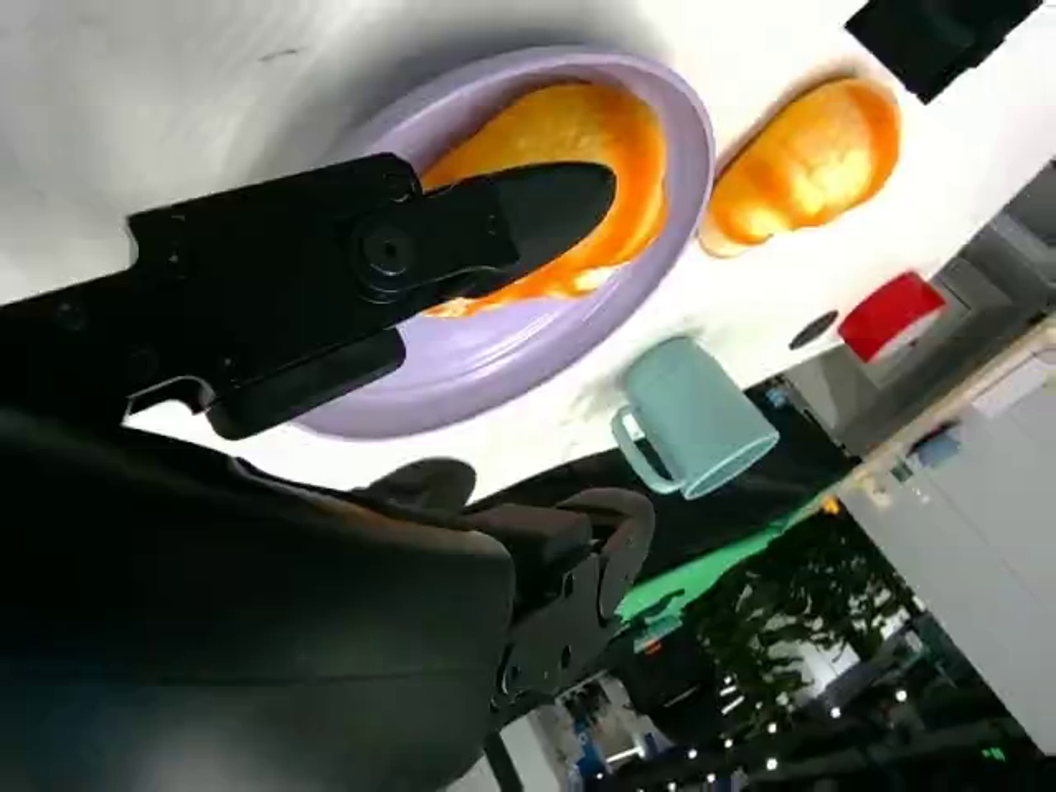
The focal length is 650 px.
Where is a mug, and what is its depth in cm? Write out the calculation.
Location: (690, 411)
Endpoints: (632, 365), (730, 479)
Apparent span = √((730 - 632)² + (479 - 365)²) = 150 px
Real span ≈ 11.2 cm
Distance from the camera = focal length · real span / apparent span = 650 · 11.2 / 150 = 48.5 cm
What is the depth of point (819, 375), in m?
2.137
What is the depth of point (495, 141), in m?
0.200
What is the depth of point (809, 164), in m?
0.299
